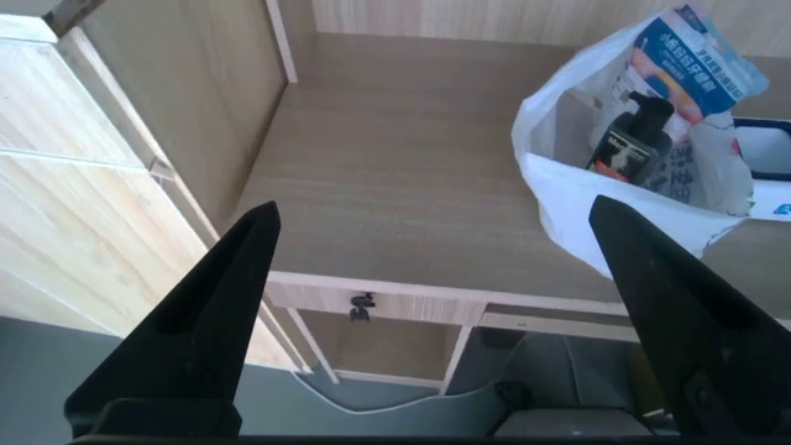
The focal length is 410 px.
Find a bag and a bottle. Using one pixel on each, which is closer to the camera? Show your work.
Bag: pixel (556, 122), depth ≈ 55.1 cm
Bottle: pixel (635, 144), depth ≈ 44.0 cm
Compare the depths: 44.0 < 55.1
Answer: bottle
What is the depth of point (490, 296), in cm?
45.0
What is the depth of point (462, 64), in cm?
67.3
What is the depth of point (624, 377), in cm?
107.9
